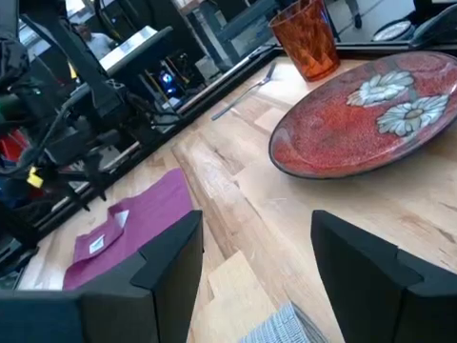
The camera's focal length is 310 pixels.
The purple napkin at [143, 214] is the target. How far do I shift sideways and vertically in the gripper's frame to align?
left: 15.7 cm / down: 19.1 cm

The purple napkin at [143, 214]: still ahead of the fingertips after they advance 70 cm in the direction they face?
no

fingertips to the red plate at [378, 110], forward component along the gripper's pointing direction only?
about 25.6 cm

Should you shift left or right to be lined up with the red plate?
right

